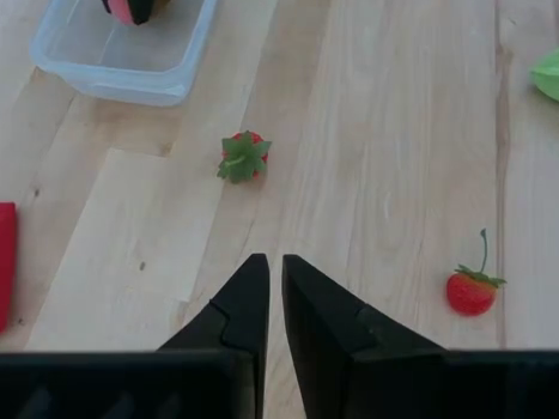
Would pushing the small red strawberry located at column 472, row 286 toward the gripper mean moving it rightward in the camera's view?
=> No.
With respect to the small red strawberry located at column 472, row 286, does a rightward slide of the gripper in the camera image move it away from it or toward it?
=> Toward it.
